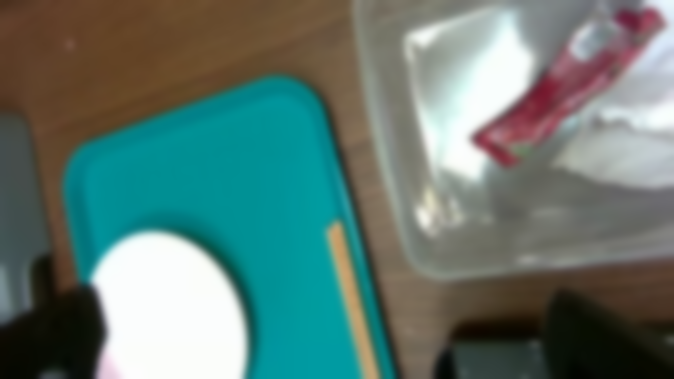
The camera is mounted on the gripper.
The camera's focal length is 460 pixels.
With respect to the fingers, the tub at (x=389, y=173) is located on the right.
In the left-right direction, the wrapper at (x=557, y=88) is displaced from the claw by 16.1 centimeters right.
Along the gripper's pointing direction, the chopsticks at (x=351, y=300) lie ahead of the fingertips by 22.1 centimeters.
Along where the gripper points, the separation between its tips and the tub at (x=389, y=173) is 17.0 centimeters.
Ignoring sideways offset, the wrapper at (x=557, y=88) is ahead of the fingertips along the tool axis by 23.1 centimeters.
